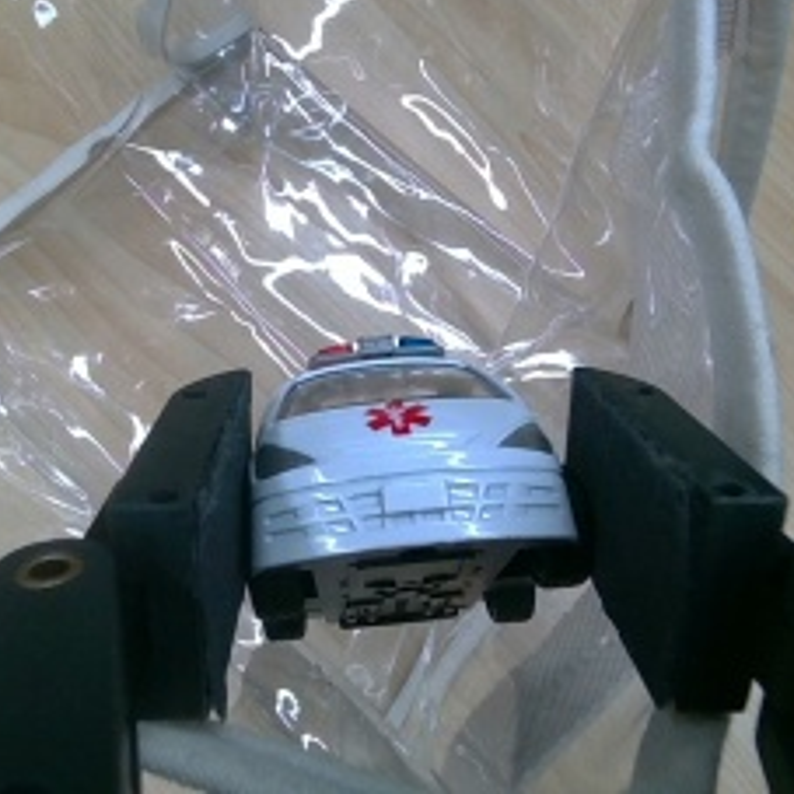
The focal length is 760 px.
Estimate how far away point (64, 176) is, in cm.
31.0
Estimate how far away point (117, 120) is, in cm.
31.9
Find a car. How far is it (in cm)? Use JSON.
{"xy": [414, 522], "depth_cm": 8.7}
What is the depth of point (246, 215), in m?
0.31
